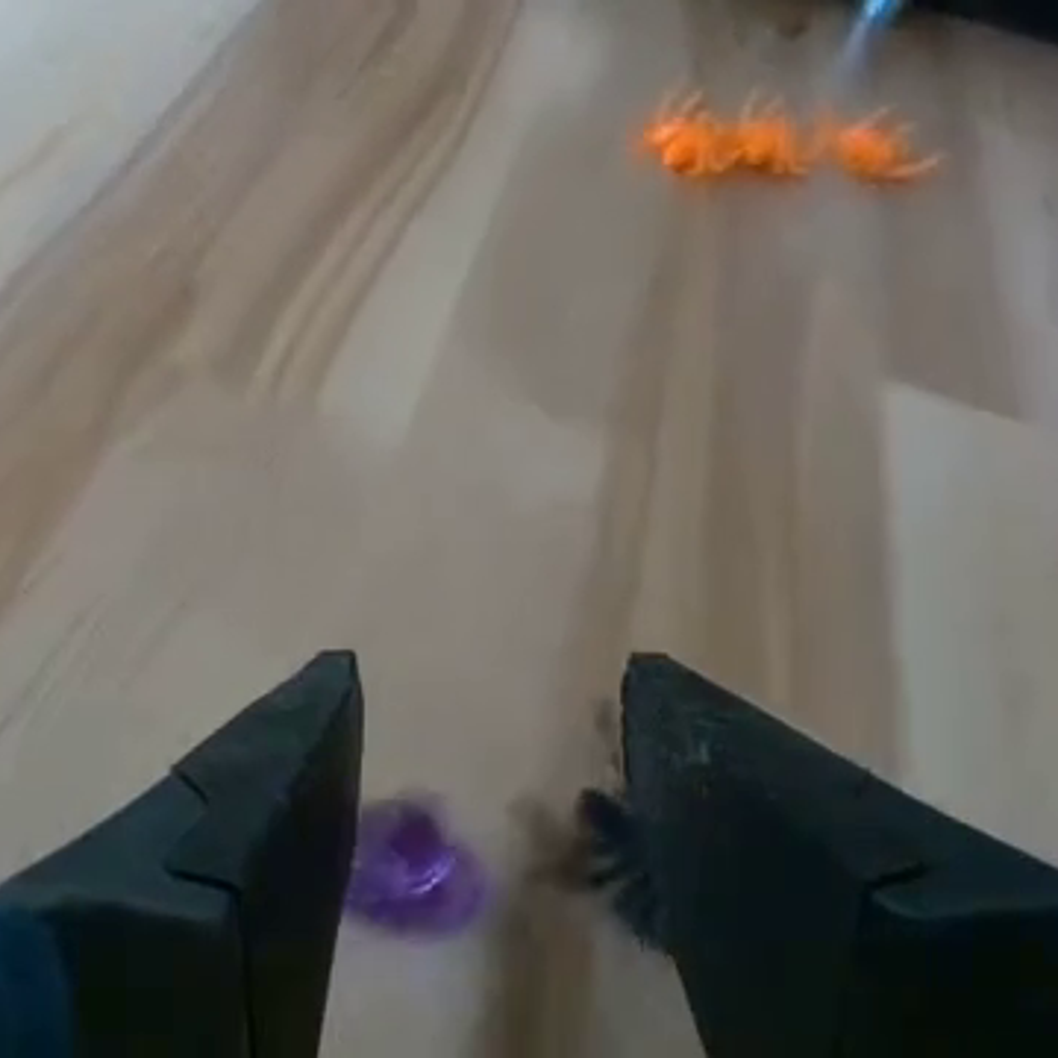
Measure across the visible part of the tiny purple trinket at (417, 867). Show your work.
True span ≈ 1.7 cm
Opposite edges: (417, 797), (417, 936)
Span in pixels = 936 - 797 = 139 px
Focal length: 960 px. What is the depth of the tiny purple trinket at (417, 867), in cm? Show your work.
Depth = focal length × true span / span in pixels = 960 × 1.7 / 139 = 11.7 cm
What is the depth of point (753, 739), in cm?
8.2
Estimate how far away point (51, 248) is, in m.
0.178
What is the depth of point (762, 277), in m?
0.212
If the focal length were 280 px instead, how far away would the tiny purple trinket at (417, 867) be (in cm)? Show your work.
Depth = focal length × true span / span in pixels = 280 × 1.7 / 139 = 3.4 cm
